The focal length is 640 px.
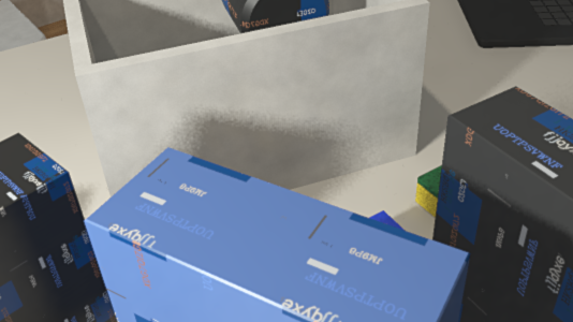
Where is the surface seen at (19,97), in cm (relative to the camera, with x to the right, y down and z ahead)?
(-32.5, -7.8, 77.8)

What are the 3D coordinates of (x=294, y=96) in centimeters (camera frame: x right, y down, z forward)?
(0.7, -5.7, 55.7)

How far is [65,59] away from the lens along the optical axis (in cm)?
84.5

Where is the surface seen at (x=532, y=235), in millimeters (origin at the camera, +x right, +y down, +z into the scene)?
(129, 39, 333)

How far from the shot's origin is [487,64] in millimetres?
783

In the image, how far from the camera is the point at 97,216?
296 mm

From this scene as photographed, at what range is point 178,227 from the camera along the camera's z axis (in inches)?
11.34

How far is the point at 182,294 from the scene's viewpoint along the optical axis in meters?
0.287

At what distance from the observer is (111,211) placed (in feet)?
0.977

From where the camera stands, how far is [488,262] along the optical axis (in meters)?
0.376

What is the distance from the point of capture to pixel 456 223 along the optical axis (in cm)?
39.0

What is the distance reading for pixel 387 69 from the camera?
0.575m
